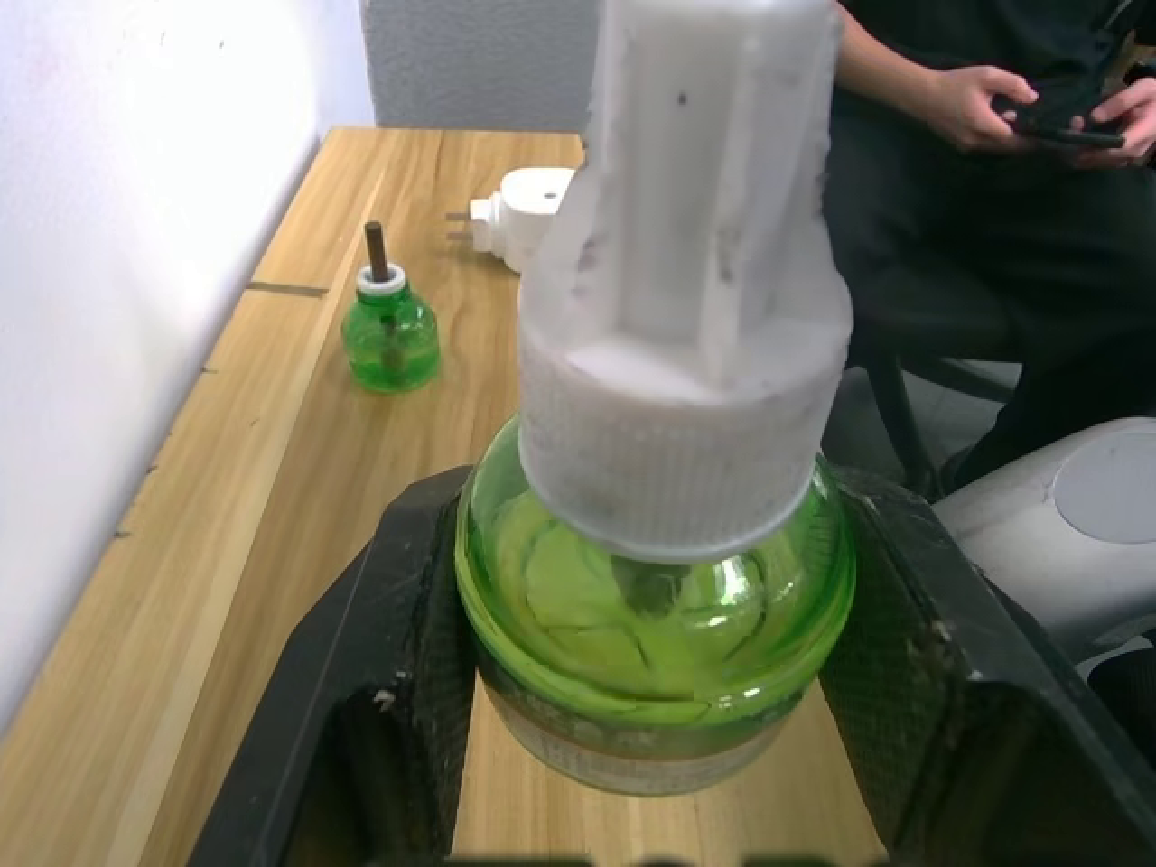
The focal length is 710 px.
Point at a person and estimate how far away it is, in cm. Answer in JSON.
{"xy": [974, 109], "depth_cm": 74.7}
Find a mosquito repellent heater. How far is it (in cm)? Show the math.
Location: (533, 206)
Endpoints: (489, 254), (535, 166)
Size in pixels = sqrt((535 - 489)^2 + (254 - 166)^2) = 99 px
True size ≈ 5.4 cm
Distance from the camera = focal length * true size / size in pixels = 710 * 5.4 / 99 = 38.7 cm
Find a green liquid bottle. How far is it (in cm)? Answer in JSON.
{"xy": [651, 615], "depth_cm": 6.3}
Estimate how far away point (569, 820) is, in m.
0.212
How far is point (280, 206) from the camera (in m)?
0.438
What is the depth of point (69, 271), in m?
0.252
